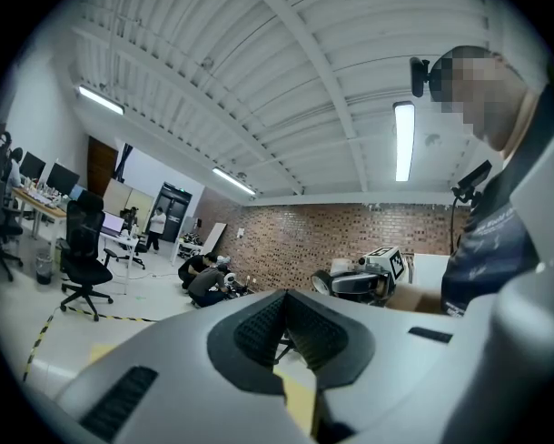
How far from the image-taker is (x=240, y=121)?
1832mm

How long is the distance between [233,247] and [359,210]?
12.196ft

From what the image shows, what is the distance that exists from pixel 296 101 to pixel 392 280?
6.379 ft

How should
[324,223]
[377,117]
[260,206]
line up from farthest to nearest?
[260,206], [324,223], [377,117]

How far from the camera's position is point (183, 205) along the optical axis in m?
6.822

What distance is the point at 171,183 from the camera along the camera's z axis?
20.111 ft

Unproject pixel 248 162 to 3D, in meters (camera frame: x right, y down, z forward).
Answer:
(-0.648, -1.332, 2.906)

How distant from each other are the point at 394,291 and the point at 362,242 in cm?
228.6

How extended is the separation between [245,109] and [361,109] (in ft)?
4.978

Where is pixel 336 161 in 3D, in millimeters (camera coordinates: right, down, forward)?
(1048, -1076, 2188)

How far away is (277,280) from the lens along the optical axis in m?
2.959

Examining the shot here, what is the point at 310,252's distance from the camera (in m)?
2.720

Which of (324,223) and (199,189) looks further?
(199,189)

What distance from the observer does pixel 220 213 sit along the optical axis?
18.956 ft

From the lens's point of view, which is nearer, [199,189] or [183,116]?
[183,116]

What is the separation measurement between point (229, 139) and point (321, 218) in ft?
7.953

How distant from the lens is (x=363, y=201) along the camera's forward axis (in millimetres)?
2323

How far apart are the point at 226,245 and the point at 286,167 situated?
333.6cm

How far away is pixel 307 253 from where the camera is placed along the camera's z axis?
107.98 inches

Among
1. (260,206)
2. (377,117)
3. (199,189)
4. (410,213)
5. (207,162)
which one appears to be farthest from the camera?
(199,189)

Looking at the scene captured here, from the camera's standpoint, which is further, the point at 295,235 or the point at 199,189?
the point at 199,189

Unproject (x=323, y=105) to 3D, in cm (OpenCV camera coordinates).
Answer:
(54.4, -140.0, 128.7)

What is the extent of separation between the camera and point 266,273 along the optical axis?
3.220 meters
